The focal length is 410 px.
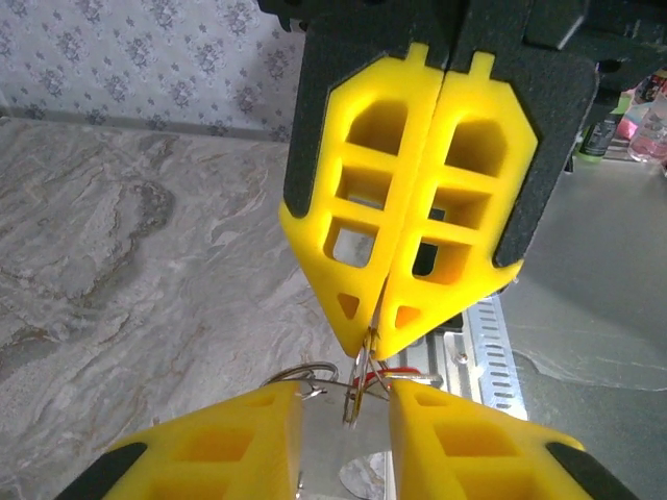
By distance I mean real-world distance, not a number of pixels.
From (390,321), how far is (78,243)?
0.519 m

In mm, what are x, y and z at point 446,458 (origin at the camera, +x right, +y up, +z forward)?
(16, -31, 60)

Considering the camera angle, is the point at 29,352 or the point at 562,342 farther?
the point at 562,342

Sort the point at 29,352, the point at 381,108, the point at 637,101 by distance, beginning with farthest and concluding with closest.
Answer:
the point at 637,101 → the point at 29,352 → the point at 381,108

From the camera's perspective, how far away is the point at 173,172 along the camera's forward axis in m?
0.603

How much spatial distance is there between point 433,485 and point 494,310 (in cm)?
43.5

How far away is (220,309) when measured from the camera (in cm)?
43.6

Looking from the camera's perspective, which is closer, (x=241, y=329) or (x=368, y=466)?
(x=368, y=466)

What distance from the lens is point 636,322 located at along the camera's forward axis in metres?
0.455

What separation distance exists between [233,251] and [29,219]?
0.884 ft

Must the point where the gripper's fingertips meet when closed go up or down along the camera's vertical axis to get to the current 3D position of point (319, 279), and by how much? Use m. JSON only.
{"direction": "up", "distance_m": 0.029}

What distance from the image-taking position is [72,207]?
535 millimetres

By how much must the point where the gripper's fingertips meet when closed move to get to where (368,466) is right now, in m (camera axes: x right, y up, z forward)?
(0.023, -0.143, 0.242)

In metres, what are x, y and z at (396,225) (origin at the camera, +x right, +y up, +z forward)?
(0.012, 0.005, 0.082)

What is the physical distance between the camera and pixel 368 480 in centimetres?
32.8

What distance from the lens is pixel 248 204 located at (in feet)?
1.839

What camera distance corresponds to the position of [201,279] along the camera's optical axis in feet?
1.521

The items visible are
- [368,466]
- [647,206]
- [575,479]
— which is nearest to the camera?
[575,479]

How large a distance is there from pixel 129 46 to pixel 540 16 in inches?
30.09

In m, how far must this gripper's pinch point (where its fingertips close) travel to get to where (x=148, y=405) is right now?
0.332

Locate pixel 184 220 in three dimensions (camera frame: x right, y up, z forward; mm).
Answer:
(-200, 39, 530)

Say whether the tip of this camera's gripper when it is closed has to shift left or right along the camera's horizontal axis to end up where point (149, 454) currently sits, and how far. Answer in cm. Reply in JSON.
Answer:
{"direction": "left", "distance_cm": 3.0}

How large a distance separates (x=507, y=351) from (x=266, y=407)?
0.399 m

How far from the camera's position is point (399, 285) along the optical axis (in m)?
0.086

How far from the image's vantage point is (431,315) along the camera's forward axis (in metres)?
0.088

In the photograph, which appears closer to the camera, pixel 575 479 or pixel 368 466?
pixel 575 479
